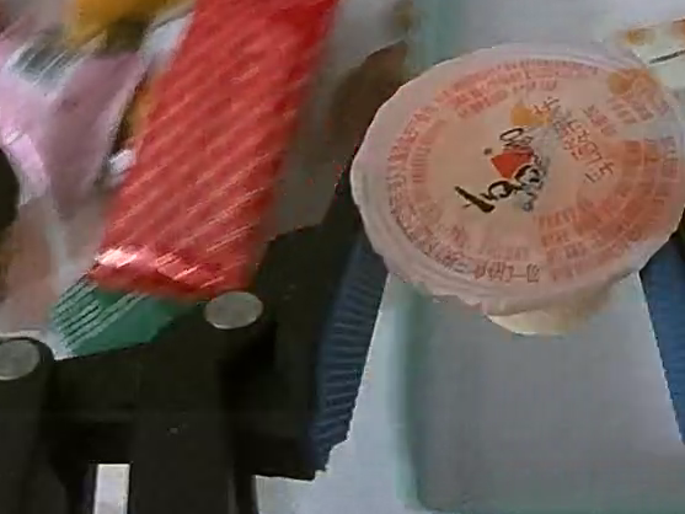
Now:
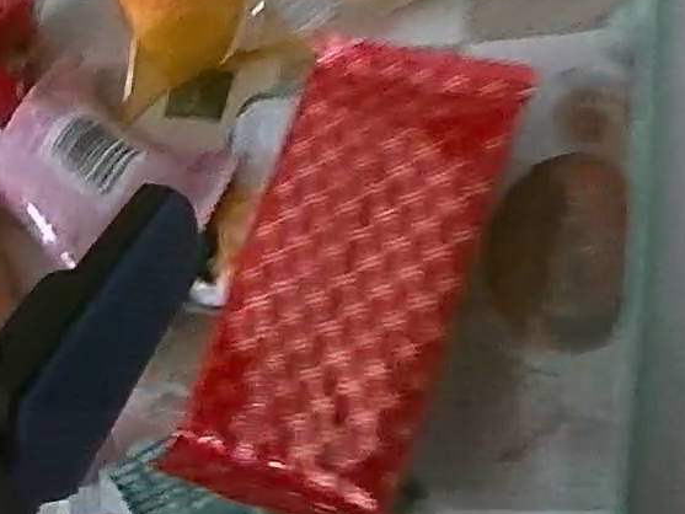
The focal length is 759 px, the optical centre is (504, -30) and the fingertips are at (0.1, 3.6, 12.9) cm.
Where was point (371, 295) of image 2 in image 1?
[233, 130]
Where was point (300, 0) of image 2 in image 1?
out of view
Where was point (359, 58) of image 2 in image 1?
out of view
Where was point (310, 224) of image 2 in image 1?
[193, 89]
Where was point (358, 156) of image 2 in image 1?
[228, 41]
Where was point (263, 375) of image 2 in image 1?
[157, 197]
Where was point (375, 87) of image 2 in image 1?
out of view
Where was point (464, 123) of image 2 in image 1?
[301, 11]
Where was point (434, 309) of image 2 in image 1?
[277, 132]
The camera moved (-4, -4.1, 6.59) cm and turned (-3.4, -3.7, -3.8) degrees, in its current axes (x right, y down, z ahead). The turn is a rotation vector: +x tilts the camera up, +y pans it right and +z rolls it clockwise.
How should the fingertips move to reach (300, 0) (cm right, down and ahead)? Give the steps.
Match in image 1: out of view, so can't triangulate
Depth ≈ 21.4 cm
Right of the camera ≈ -5.9 cm
Down from the camera ≈ 0.9 cm
From the fingertips = (right, down, depth) − fingertips = (-5.9, 0.9, 21.4) − (0.1, 3.6, 12.9) = (-6.0, -2.7, 8.5) cm
Is that point where the fingertips would close? no
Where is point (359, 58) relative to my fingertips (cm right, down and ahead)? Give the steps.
Match in image 1: out of view, so can't triangulate
Depth ≈ 19.2 cm
Right of the camera = (x − centre x) × depth / focal length = (359 − 504) × 19.2 / 759 = -3.7 cm
Down from the camera = (y − centre y) × depth / focal length = (58 − (-30)) × 19.2 / 759 = 2.2 cm
From the fingertips = (right, down, depth) − fingertips = (-3.7, 2.2, 19.2) − (0.1, 3.6, 12.9) = (-3.8, -1.4, 6.3) cm
Is that point where the fingertips would close? no
